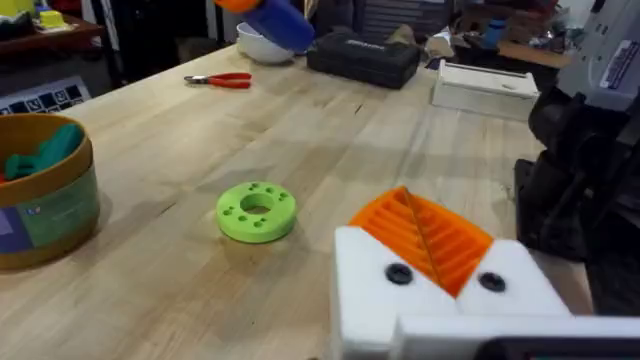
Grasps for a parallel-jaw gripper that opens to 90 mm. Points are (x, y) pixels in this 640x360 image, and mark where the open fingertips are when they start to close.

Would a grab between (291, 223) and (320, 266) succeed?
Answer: No

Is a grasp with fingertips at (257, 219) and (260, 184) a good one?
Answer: Yes

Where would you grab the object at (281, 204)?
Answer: [[255, 212], [278, 253]]

